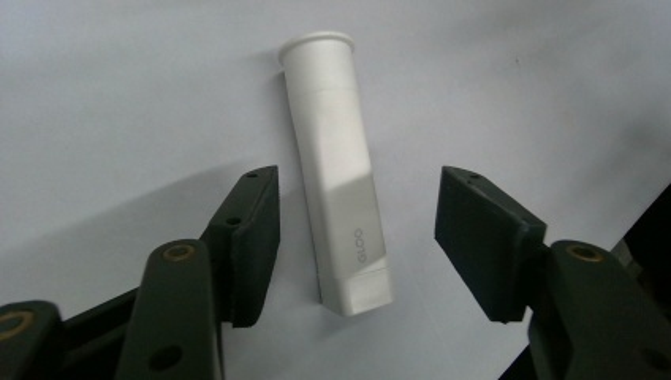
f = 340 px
* **tube (x, y):** <341, 190>
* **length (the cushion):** No cushion in view
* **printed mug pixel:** No printed mug visible
